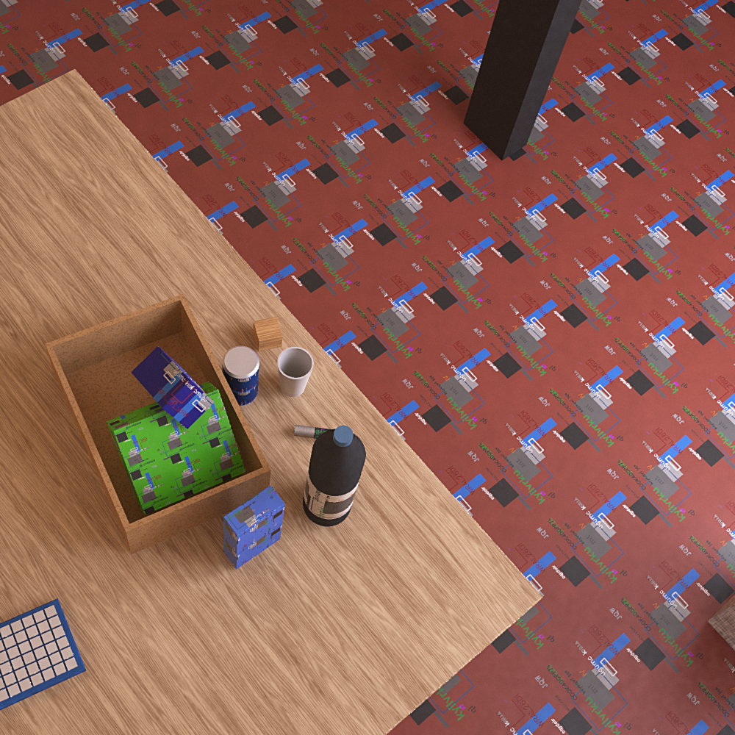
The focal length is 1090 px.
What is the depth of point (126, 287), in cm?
212.0
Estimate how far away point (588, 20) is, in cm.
345.7
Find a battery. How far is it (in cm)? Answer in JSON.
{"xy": [309, 431], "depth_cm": 200.3}
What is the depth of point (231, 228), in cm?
294.3
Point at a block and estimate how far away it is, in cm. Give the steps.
Pixel: (267, 334)
Opposite edges: (264, 319), (270, 348)
Size in the image = sqrt((270 - 264)^2 + (348 - 319)^2) = 30 px
True size ≈ 5.7 cm
Distance from the camera = focal length * true size / size in the image = 1090 * 5.7 / 30 = 207.1 cm
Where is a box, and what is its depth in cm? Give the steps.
Pixel: (172, 387)
Opposite edges: (144, 360), (200, 416)
Size in the image = sqrt((200 - 144)^2 + (416 - 360)^2) = 79 px
True size ≈ 14.1 cm
Distance from the camera = focal length * true size / size in the image = 1090 * 14.1 / 79 = 194.5 cm
